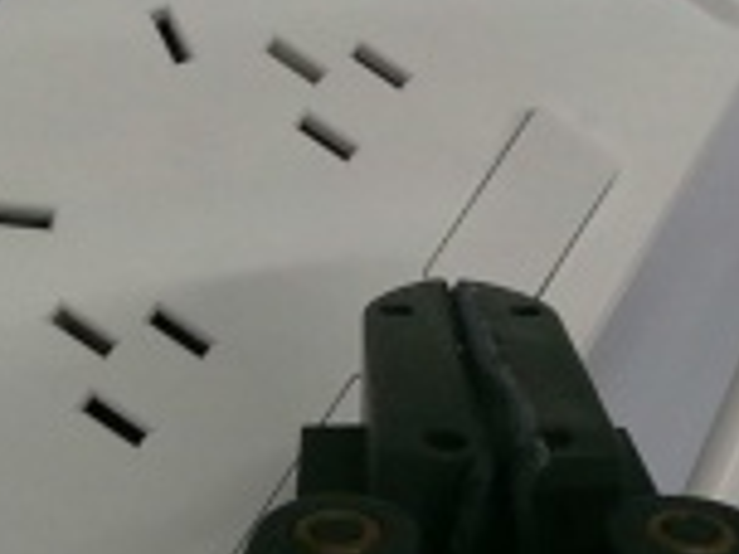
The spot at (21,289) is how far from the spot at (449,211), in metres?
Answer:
Approximately 0.053 metres
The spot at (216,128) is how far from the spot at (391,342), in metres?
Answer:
Approximately 0.050 metres
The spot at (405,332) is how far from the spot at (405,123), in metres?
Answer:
Approximately 0.049 metres
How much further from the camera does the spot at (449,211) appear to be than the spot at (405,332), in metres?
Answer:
Approximately 0.039 metres
